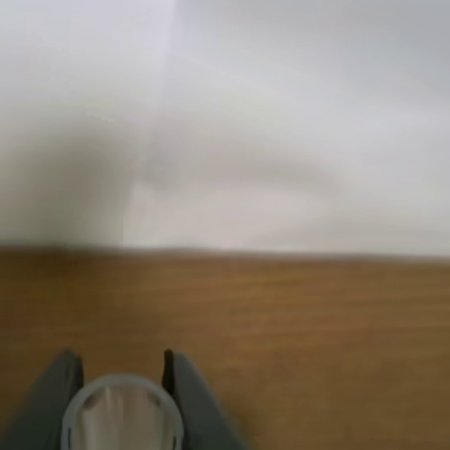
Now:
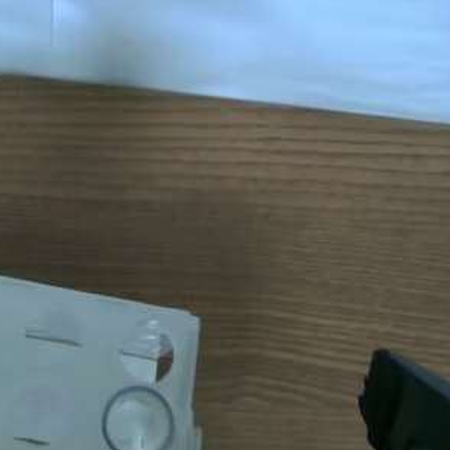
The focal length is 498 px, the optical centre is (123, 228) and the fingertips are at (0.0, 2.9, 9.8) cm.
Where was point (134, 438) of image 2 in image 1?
out of view
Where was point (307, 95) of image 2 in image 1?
[367, 245]
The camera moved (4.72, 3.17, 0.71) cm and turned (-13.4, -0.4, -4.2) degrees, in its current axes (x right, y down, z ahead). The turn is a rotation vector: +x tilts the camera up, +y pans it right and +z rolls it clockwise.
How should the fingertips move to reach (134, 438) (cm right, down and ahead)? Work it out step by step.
In image 1: out of view, so can't triangulate
Depth by eye: about 15.1 cm
Right of the camera = (x - centre x) * depth / focal length = (134 - 123) * 15.1 / 498 = 0.3 cm
Down from the camera = (y - centre y) * depth / focal length = (438 - 228) * 15.1 / 498 = 6.4 cm
Offset = (right, down, depth) - fingertips = (0.3, 6.4, 15.1) - (0.0, 2.9, 9.8) = (0.3, 3.5, 5.3) cm
Between the fingers? no
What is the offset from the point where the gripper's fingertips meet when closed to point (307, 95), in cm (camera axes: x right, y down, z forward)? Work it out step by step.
In image 1: (367, 245)
Lens distortion: small
Corrected for the turn = (367, 245) rotated by (13.4, 0.4, 4.2) degrees = (378, 146)
Shift in x = 378 - 307 = 71 px
Pixels from centre = 378 - 123 = 255 px
Depth = (focal length * move right - pixels from centre * move ahead) / shift = (498 * 4.72 - 255 * 0.71) / 71 = (2350.56 - 181.05) / 71 = 2169.51 / 71 = 30.6 cm
Right of the camera: about 11.4 cm
Down from the camera: about -8.3 cm
Offset = (right, down, depth) - fingertips = (11.4, -8.3, 30.6) - (0.0, 2.9, 9.8) = (11.4, -11.2, 20.8) cm
Between the fingers? no
